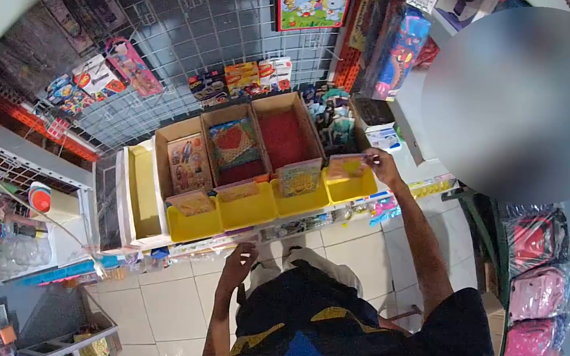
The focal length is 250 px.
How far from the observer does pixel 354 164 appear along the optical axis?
0.686 m

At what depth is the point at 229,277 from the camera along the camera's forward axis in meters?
0.516

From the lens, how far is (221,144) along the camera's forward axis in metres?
0.779

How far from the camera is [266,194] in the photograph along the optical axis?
0.710 meters

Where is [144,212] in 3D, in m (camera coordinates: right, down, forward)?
(-0.462, 0.105, 0.713)

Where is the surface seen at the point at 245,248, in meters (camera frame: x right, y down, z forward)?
(-0.097, 0.175, 0.591)

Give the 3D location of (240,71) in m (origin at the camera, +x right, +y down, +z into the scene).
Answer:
(-0.116, -0.297, 0.624)

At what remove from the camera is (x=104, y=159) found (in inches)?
27.32

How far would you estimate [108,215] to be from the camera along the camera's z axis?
62.5 centimetres

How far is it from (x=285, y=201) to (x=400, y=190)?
34.5 centimetres

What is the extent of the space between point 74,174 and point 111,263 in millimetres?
372

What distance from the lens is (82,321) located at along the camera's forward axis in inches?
39.23

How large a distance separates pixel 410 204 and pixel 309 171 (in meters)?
0.294

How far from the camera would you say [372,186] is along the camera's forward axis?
2.981 ft

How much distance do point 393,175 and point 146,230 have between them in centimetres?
75.6

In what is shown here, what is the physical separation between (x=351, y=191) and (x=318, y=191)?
15.1 cm

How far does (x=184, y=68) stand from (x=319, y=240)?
1.178 meters

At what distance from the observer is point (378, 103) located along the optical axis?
0.846 meters
